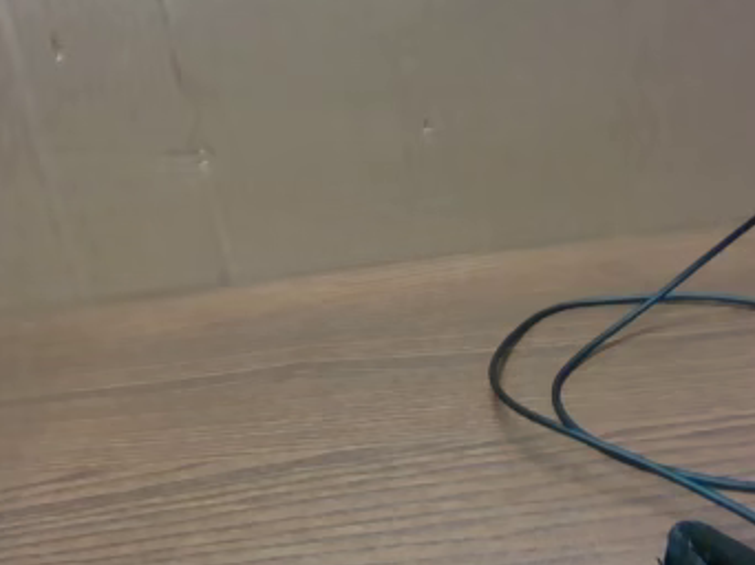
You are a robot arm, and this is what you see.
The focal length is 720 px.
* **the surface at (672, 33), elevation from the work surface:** 16 cm.
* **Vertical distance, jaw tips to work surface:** 19 cm.
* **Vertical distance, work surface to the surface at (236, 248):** 3 cm.
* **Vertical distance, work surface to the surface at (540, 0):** 20 cm.
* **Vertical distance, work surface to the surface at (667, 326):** 0 cm.
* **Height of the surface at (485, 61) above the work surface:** 16 cm.
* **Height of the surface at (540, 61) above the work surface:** 15 cm.
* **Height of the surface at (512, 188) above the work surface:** 5 cm.
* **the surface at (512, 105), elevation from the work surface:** 12 cm.
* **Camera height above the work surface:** 26 cm.
